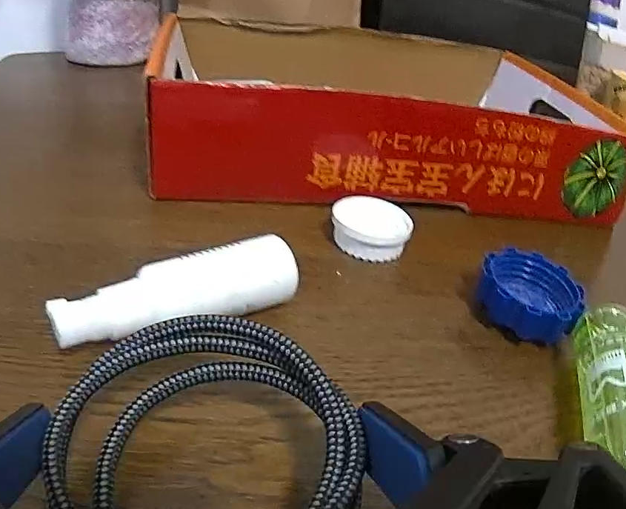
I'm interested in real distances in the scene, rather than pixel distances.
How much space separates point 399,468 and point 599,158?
28.8cm

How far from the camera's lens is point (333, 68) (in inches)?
19.28

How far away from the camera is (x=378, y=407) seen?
0.140 metres

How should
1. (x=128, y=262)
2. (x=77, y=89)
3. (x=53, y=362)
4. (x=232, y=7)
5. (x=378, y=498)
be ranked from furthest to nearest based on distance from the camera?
(x=232, y=7), (x=77, y=89), (x=128, y=262), (x=53, y=362), (x=378, y=498)

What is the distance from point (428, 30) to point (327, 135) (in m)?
0.333

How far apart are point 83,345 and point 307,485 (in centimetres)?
9.9

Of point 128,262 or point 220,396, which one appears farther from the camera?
point 128,262

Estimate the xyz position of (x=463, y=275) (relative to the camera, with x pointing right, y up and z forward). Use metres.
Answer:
(0.077, -0.010, 0.275)

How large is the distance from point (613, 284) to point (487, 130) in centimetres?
11.6

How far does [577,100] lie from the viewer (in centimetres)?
39.9

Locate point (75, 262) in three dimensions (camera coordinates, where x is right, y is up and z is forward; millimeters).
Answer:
(-109, -3, 238)

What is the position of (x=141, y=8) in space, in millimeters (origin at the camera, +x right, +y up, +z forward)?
(-169, 261, 520)

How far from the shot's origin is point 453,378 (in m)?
0.211

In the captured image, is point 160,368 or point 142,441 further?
point 160,368

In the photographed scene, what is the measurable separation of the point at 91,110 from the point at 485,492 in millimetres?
416

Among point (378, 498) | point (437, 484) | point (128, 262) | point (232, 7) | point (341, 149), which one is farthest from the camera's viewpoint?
point (232, 7)

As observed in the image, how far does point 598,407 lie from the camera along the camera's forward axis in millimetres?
177

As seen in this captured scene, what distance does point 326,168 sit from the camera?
299 mm

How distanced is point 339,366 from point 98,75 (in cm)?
42.8

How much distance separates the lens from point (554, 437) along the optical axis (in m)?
0.190

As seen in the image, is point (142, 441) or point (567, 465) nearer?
point (567, 465)

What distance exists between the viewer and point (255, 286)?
0.690 ft

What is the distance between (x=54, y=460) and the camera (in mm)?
119
